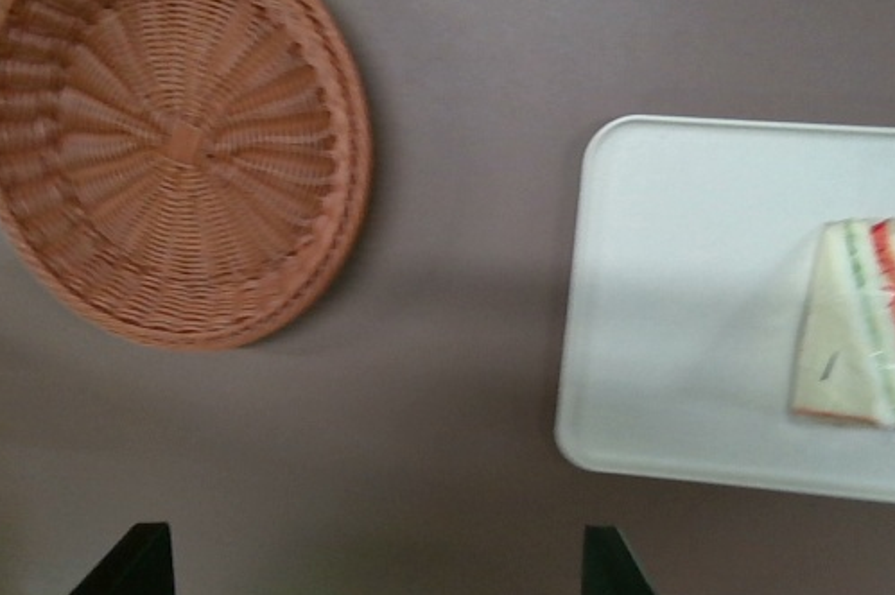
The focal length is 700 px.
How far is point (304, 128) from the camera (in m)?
0.49
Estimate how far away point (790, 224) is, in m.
0.48
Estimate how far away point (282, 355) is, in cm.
56.2
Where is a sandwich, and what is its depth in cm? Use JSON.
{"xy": [868, 350], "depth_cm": 42.0}
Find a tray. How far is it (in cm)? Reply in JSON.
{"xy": [682, 301], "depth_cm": 50.1}
